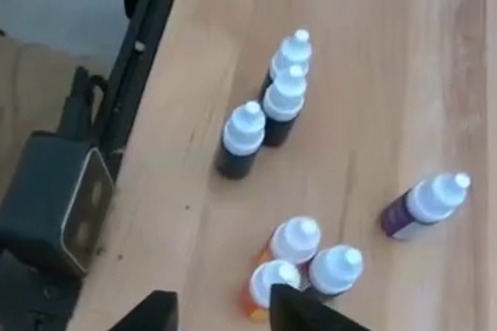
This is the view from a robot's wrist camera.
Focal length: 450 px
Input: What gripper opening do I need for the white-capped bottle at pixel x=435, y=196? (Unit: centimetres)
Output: 1.8
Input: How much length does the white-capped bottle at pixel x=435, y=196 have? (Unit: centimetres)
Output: 4.4
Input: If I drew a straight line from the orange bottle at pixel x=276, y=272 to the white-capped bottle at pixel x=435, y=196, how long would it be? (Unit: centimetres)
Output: 7.7
